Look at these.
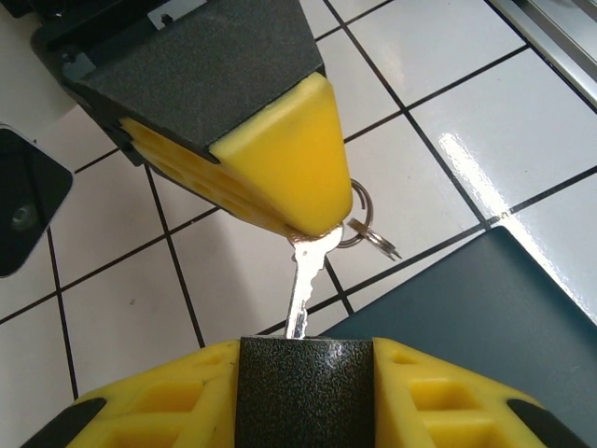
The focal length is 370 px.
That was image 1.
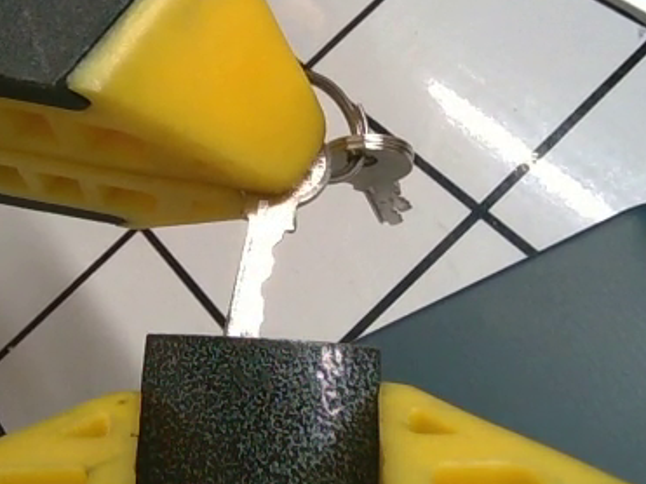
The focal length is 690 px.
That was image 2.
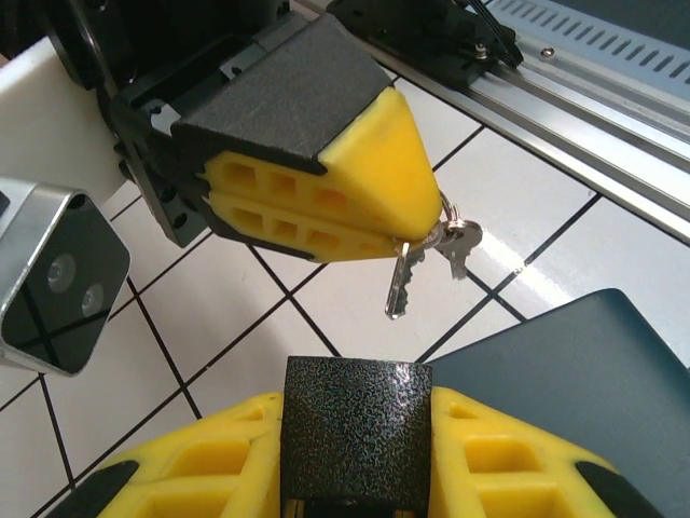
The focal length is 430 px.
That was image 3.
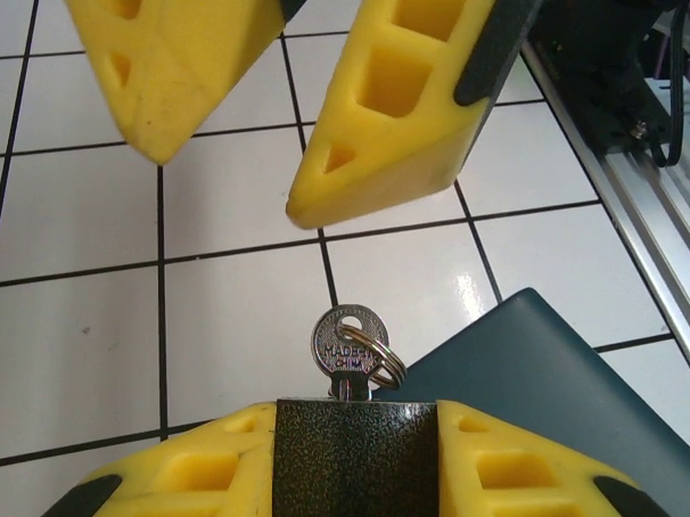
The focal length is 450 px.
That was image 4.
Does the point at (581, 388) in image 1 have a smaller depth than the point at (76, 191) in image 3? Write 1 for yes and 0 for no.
0

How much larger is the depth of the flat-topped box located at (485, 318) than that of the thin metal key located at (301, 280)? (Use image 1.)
105 mm

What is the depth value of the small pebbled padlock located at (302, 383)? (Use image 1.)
82 mm

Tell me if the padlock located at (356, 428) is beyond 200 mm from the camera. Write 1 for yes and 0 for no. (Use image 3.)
0

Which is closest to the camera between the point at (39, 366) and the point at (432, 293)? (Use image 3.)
the point at (39, 366)

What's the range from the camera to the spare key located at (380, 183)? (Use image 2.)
128 mm

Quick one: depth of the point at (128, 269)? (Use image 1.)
280 mm

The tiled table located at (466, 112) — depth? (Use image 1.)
257 mm

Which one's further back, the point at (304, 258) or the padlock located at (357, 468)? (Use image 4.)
the point at (304, 258)

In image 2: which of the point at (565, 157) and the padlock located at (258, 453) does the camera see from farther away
the point at (565, 157)

